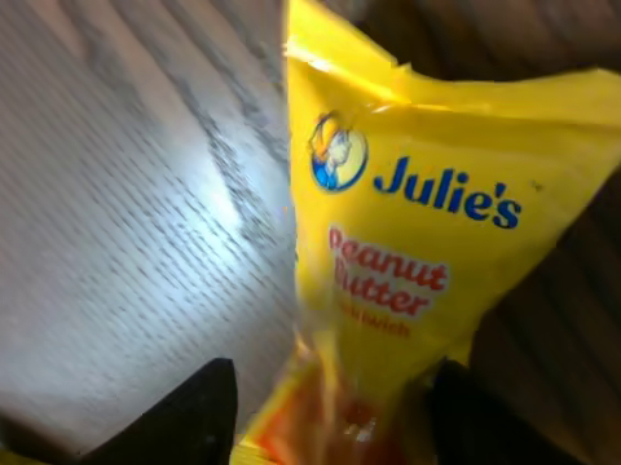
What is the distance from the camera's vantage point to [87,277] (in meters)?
0.136

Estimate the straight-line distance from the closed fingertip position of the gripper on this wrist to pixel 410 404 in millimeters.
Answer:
22

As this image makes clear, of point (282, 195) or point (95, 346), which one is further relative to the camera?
point (95, 346)

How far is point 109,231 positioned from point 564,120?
120 millimetres

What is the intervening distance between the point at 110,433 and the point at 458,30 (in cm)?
17.3

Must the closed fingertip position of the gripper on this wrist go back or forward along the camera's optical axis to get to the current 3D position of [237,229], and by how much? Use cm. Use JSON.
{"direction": "forward", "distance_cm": 2.0}

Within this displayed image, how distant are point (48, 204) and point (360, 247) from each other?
108mm

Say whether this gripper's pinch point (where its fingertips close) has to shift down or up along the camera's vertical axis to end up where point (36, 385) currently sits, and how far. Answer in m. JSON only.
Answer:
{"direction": "down", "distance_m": 0.024}

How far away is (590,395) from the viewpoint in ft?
0.337

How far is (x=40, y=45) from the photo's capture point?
0.114 m

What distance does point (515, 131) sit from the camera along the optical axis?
6.5cm

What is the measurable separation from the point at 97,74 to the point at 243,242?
5.8 centimetres

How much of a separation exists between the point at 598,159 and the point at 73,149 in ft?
0.418

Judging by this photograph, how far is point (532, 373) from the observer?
0.105m

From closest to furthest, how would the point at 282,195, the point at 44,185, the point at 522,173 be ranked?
the point at 522,173 → the point at 282,195 → the point at 44,185

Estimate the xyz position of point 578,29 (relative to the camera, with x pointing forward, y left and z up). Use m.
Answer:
(0.079, -0.053, 0.040)

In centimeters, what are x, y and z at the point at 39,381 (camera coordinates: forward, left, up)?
(16.0, 10.1, -5.6)

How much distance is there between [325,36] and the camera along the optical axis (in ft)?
0.244

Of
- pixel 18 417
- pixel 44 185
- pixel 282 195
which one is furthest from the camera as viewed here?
pixel 18 417

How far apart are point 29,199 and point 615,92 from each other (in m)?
0.152

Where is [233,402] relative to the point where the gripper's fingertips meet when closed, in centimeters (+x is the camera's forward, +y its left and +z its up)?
(0.1, 2.1, -0.5)

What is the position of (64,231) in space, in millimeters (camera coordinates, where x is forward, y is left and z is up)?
(133, 76, 0)

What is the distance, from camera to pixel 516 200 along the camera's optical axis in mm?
64

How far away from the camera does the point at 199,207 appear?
0.383 ft

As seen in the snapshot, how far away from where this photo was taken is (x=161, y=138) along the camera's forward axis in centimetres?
11.3

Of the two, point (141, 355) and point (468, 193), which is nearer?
point (468, 193)
